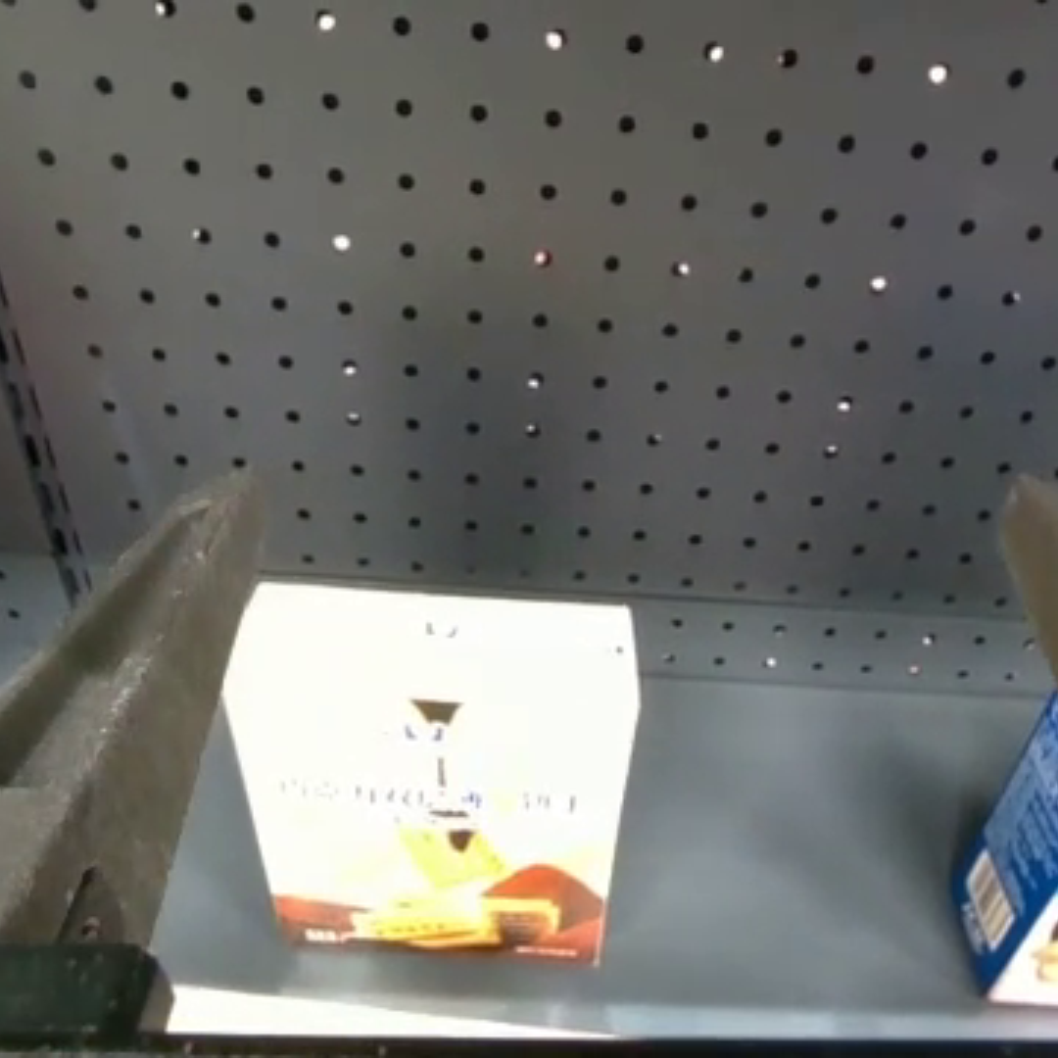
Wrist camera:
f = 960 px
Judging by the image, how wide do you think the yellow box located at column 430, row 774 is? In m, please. Width-wise, the yellow box located at column 430, row 774 comes in at 0.118m.
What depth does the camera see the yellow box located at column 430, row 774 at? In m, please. In camera coordinates, the yellow box located at column 430, row 774 has a depth of 0.294m.
